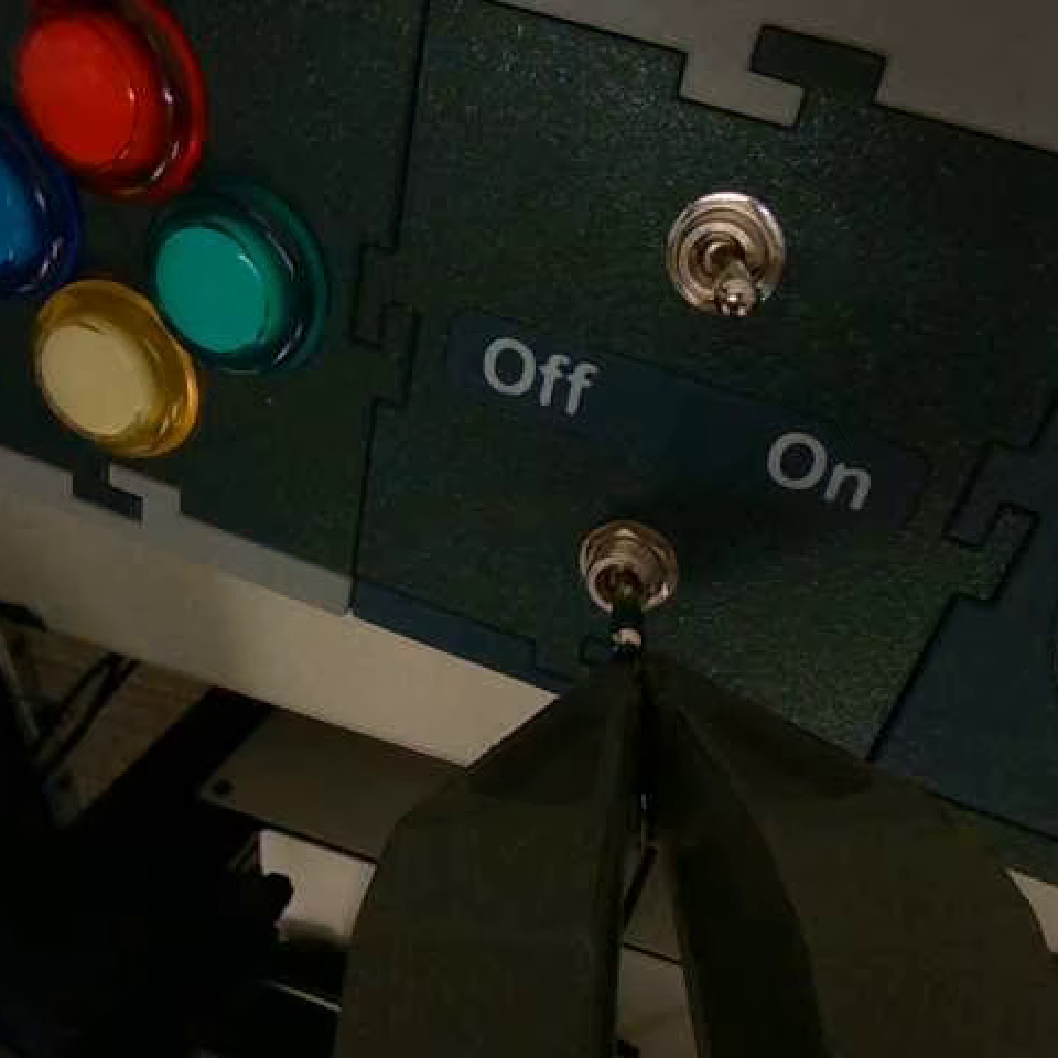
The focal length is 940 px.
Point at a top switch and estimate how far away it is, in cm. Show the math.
Position in the image: (728, 252)
Opposite edges: (725, 192), (725, 314)
Size in the image = 314 - 192 = 122 px
Physical size ≈ 1.6 cm
Depth = focal length * physical size / size in the image = 940 * 1.6 / 122 = 12.3 cm
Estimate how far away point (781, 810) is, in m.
0.085
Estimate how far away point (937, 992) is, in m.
0.069
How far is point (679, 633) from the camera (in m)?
0.158
